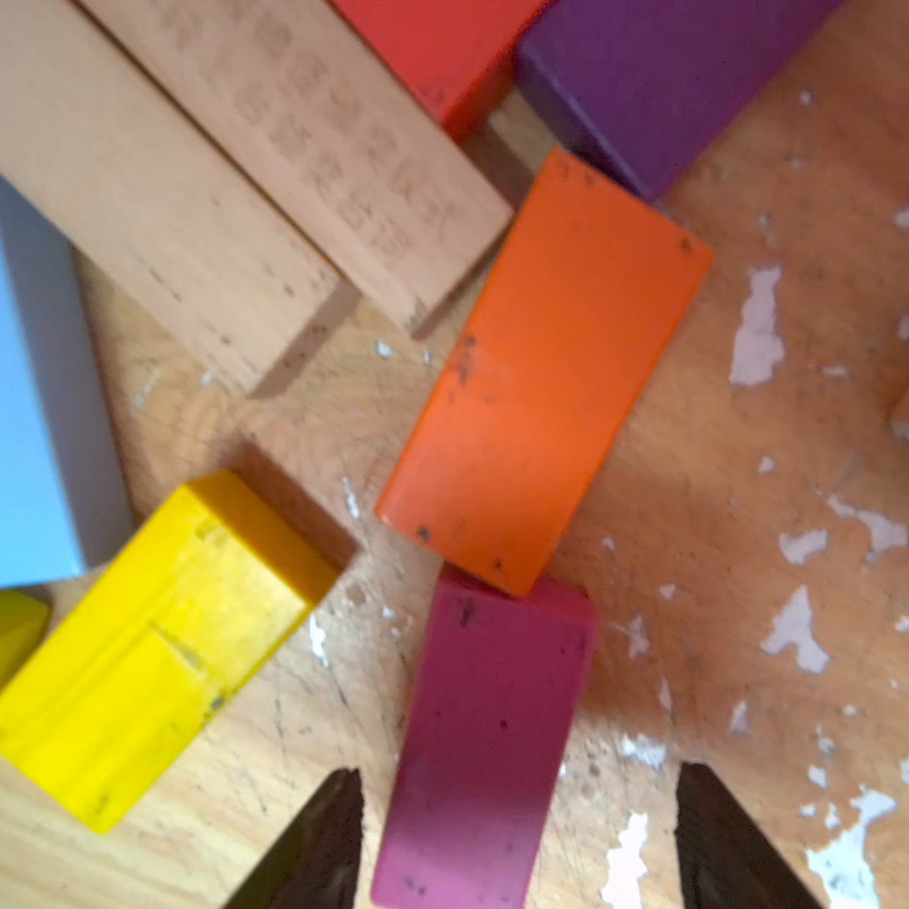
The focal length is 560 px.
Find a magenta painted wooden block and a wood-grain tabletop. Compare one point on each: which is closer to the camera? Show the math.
Magenta painted wooden block: at (485, 745), depth ≈ 9.4 cm
Wood-grain tabletop: at (2, 900), depth ≈ 12.0 cm
Depths: 9.4 < 12.0
Closer: magenta painted wooden block
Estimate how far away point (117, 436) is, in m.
0.103
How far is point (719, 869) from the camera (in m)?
0.080
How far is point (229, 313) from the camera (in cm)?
8.6
